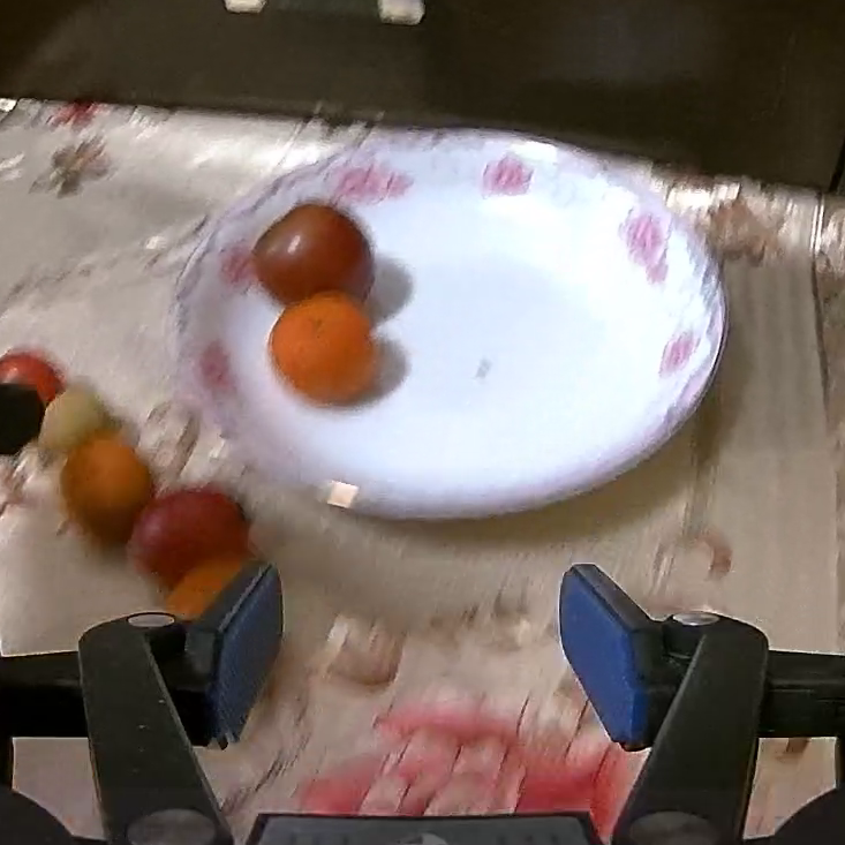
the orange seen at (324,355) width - 3.1 centimeters
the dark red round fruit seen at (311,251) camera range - 27.7 centimeters
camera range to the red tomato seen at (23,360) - 26.7 centimeters
